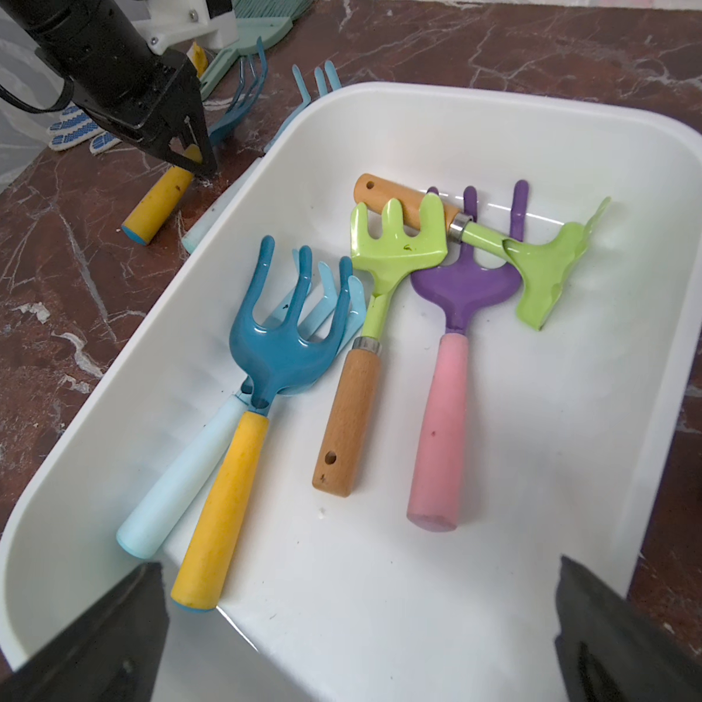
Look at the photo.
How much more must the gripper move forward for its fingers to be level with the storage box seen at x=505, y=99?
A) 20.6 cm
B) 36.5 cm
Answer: A
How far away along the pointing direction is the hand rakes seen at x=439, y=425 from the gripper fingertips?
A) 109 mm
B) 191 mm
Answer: A
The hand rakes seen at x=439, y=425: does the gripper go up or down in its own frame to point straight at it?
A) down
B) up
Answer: A
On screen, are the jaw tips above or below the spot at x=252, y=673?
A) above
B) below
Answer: A
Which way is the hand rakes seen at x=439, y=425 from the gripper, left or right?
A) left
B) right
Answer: B
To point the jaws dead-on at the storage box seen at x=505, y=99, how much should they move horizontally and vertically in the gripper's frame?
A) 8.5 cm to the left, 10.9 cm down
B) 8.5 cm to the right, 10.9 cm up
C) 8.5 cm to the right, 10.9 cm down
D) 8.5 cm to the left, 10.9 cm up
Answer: B
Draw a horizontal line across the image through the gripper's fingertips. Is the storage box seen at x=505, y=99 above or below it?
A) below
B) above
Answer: B
